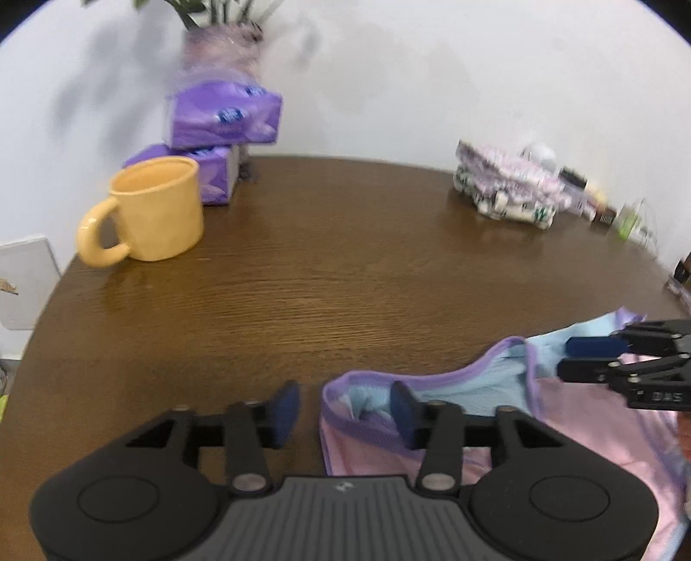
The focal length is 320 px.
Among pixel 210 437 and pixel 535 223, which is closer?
pixel 210 437

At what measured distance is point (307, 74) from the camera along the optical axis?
0.456 meters

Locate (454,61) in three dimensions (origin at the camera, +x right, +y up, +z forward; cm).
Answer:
(21.5, 49.9, 46.5)

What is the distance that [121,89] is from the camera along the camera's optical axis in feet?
1.217

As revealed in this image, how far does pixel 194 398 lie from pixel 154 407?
29mm

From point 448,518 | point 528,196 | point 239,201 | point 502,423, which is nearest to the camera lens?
point 448,518

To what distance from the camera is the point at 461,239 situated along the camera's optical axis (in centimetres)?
39.8

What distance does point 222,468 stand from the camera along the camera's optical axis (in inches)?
6.22

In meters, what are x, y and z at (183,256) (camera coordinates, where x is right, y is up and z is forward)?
(-0.163, 0.056, 0.289)

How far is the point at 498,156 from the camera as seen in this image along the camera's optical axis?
1.504 ft

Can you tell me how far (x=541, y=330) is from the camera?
29.3cm

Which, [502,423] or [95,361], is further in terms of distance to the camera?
[95,361]

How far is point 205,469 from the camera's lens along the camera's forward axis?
6.09 inches

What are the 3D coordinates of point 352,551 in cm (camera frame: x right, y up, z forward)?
(0.1, -3.8, 4.0)

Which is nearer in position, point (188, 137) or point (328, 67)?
point (188, 137)

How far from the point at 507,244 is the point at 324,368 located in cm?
34.6

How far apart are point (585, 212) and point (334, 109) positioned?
72.1 centimetres

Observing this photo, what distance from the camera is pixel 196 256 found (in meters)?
0.291

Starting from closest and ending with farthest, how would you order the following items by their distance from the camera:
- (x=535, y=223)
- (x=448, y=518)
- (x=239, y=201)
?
(x=448, y=518), (x=239, y=201), (x=535, y=223)

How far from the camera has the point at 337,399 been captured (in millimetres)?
192

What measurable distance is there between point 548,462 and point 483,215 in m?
0.499

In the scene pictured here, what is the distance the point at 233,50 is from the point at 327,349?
0.424 meters

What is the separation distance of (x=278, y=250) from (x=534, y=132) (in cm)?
70.2
